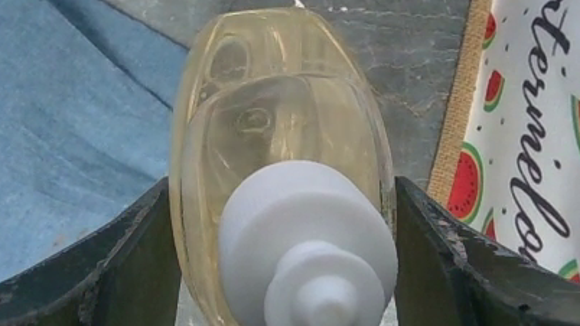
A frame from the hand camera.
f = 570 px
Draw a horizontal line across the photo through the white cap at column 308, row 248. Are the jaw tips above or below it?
Above

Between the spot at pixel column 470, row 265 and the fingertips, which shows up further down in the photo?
The spot at pixel column 470, row 265

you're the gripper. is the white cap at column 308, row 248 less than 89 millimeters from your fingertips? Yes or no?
Yes

